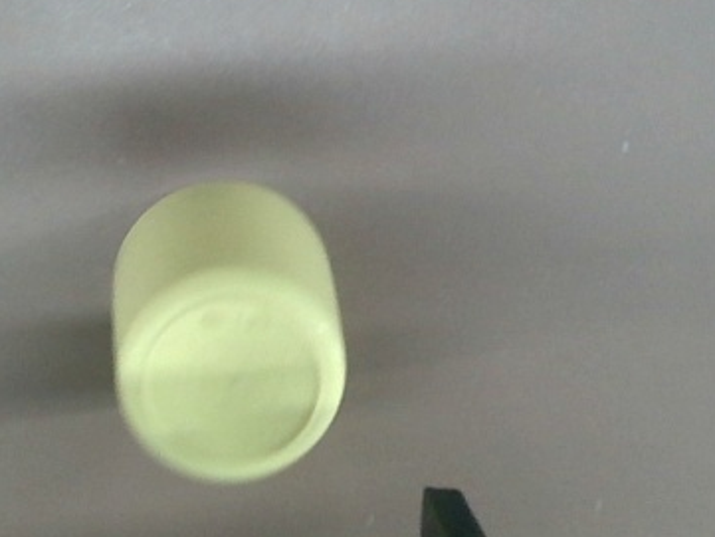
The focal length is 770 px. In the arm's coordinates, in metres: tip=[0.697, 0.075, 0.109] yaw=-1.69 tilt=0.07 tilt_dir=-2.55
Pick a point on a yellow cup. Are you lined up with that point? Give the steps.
Yellow cup: at (230, 353)
Going straight down, the gripper lands at: (204, 449)
Offset right in the picture ≈ 0.007 m
Offset up in the picture ≈ 0.025 m
Picture right, in the arm's axes = (cos(yaw), sin(yaw)) = (cos(-1.69), sin(-1.69)) = (-0.119, -0.993)
Picture up, in the arm's axes = (-sin(yaw), cos(yaw)) = (0.993, -0.119)
Move = offset right × picture right + offset up × picture up = 0.007 × (-0.119, -0.993) + 0.025 × (0.993, -0.119) = (0.024, -0.010) m
Target = tip + move = (0.697, 0.075) + (0.024, -0.010) = (0.721, 0.065) m
Length of the move = √(0.024² + (-0.010)²) = 0.026 m
Lined up (within 0.02 m)? 0.026 ≥ 0.02, so no
